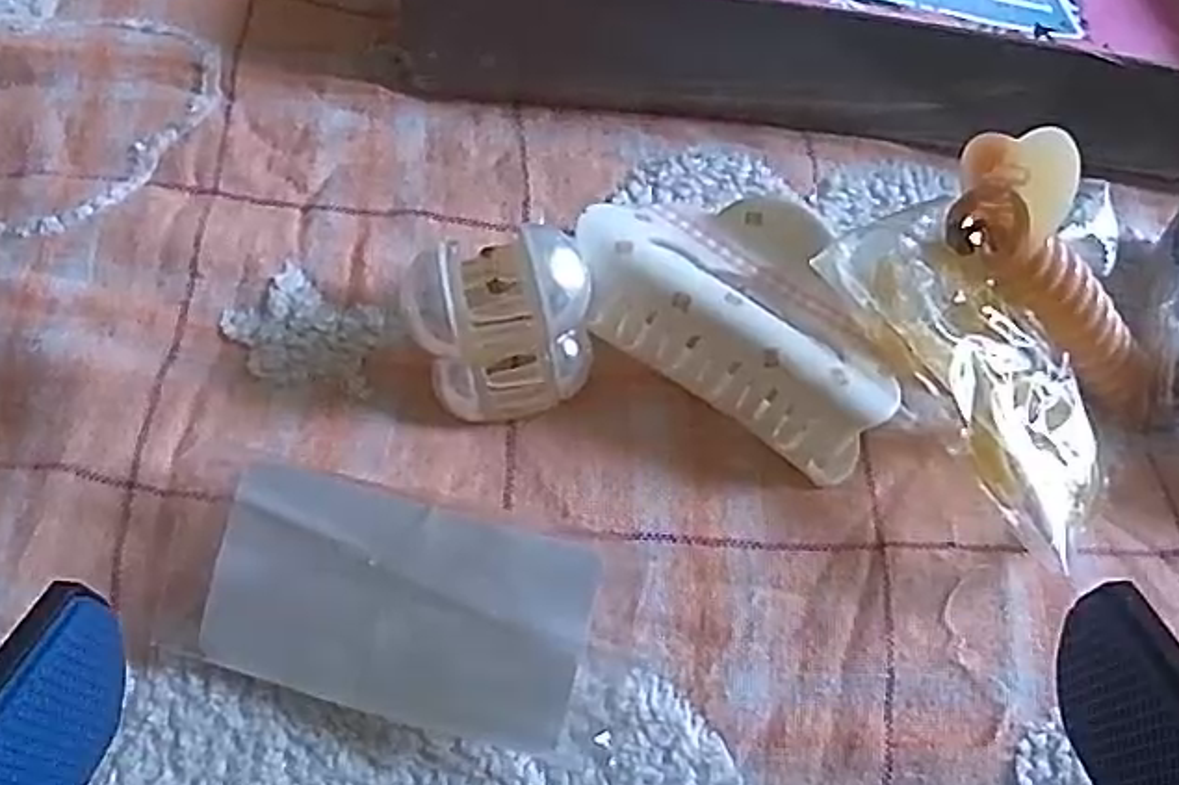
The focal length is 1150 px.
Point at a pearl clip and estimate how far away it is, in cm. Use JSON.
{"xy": [502, 327], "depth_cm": 22.2}
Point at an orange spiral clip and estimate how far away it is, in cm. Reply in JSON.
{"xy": [1068, 271], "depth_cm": 24.6}
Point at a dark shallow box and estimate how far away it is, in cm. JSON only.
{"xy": [882, 86], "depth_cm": 29.2}
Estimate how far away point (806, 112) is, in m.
0.299
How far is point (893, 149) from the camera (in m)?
0.307
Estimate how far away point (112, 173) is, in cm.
26.7
